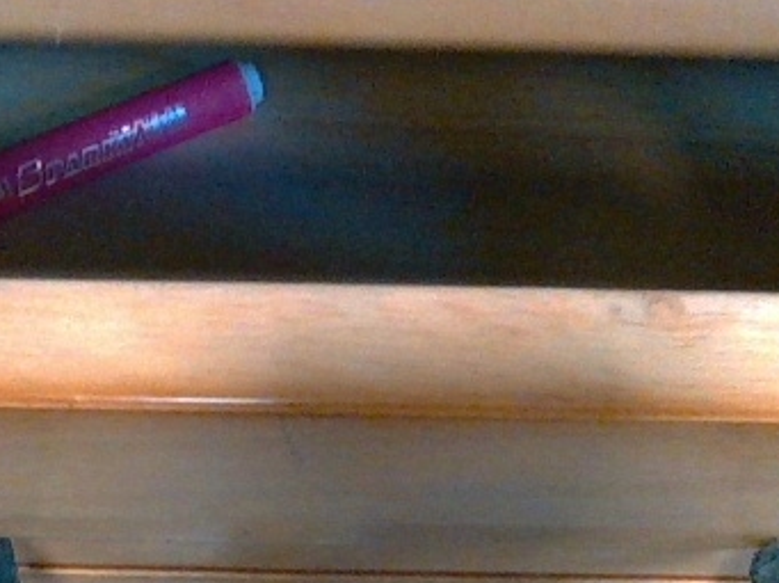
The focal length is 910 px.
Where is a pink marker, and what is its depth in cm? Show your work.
Position in the image: (17, 170)
Edges: (0, 150), (22, 206)
Span in the image = √((22 − 0)² + (206 − 150)²) = 60 px
Actual span ≈ 1.4 cm
Distance = focal length × actual span ÷ span in the image = 910 × 1.4 ÷ 60 = 21.2 cm
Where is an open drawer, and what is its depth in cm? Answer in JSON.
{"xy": [302, 348], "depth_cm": 7.6}
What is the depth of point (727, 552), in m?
0.095
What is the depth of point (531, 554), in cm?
9.6
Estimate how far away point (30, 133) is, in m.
0.230
